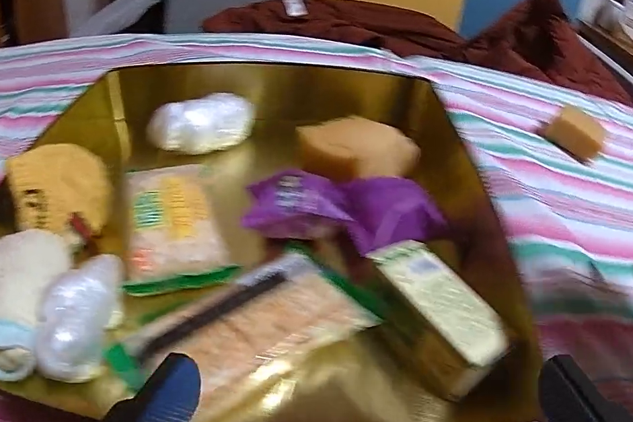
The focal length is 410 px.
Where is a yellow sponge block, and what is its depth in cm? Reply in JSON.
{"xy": [358, 150], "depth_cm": 25.6}
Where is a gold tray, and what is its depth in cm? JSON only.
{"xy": [471, 180], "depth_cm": 23.3}
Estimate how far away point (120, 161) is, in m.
0.27
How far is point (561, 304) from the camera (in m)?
0.23
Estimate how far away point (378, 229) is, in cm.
22.2
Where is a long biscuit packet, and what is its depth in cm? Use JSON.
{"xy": [264, 325], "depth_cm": 16.2}
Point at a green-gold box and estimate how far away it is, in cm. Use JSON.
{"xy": [438, 305], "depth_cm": 17.6}
